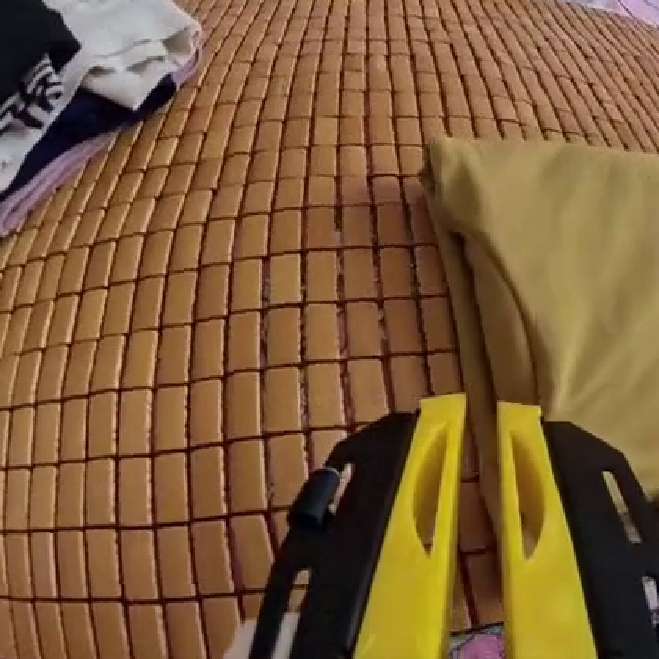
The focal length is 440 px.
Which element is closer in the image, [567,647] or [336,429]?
[567,647]

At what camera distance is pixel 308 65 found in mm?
470

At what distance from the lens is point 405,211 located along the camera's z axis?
13.65 inches

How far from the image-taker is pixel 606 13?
62.4 centimetres

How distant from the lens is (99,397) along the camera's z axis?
0.963 feet

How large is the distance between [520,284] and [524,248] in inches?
1.10

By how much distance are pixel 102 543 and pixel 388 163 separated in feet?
1.155

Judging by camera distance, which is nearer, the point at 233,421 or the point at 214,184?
the point at 233,421

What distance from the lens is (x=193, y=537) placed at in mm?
243

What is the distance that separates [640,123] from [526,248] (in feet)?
1.182

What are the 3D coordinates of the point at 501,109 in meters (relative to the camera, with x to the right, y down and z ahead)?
(0.162, -0.239, 0.419)

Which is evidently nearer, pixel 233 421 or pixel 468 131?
pixel 233 421

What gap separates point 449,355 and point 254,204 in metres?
0.196

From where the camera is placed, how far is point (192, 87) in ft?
1.539

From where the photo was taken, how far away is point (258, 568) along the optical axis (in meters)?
0.227

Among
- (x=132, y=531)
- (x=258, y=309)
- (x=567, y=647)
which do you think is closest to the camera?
(x=567, y=647)

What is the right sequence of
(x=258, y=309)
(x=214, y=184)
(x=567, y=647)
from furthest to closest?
(x=214, y=184) > (x=258, y=309) > (x=567, y=647)

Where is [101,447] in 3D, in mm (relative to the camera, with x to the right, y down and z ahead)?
(-154, 69, 277)

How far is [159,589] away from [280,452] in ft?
0.364

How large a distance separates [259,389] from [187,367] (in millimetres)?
56

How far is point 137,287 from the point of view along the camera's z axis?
33.3cm

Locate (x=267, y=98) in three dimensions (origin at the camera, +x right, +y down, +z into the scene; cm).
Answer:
(-7.7, -23.4, 44.0)

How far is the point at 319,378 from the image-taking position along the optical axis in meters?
0.278
